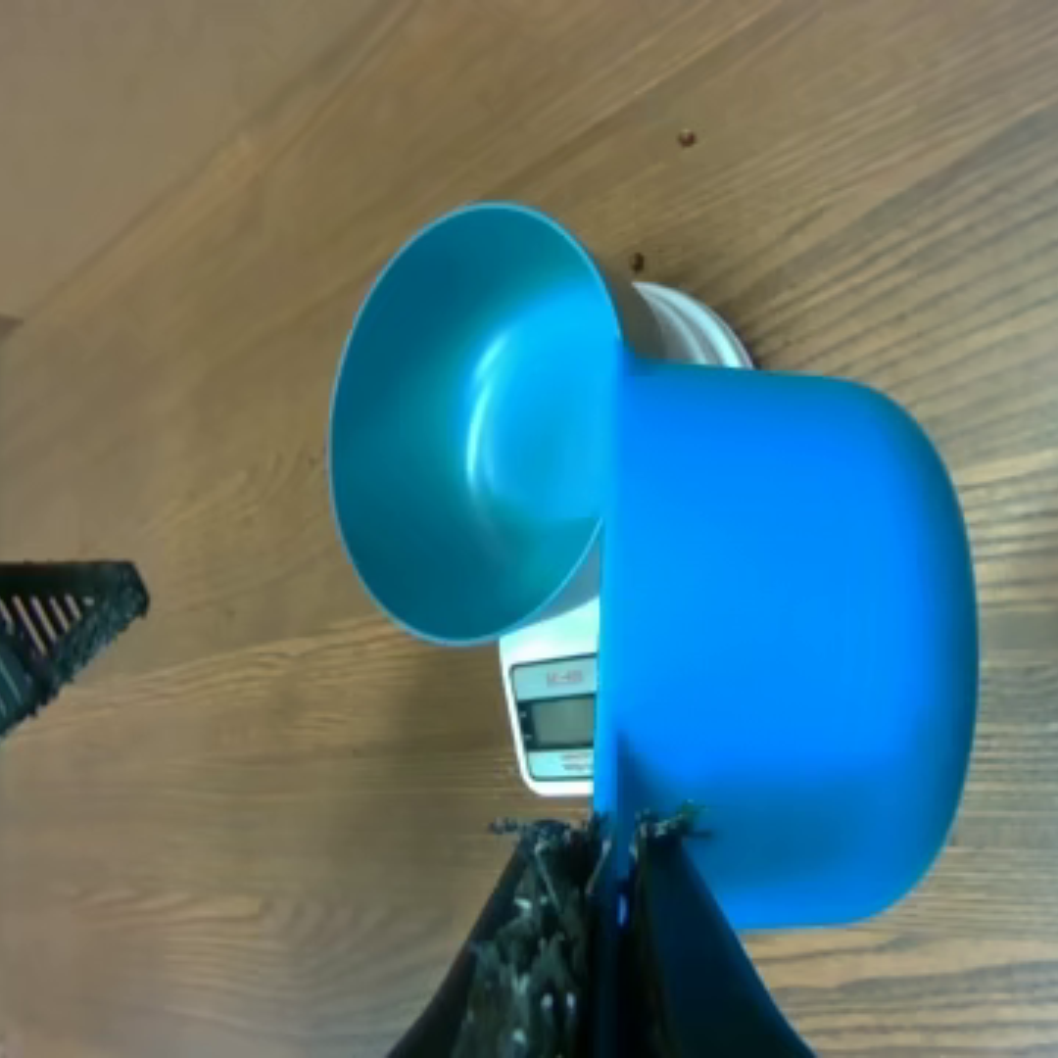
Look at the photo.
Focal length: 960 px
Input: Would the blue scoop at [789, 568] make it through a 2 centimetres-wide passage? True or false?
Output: false
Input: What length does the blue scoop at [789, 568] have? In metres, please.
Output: 0.066
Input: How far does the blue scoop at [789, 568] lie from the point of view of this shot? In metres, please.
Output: 0.104
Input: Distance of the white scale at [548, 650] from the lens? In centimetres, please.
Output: 43.5
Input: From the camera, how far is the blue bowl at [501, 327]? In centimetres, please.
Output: 42.1
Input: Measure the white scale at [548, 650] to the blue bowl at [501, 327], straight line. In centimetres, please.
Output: 14.6
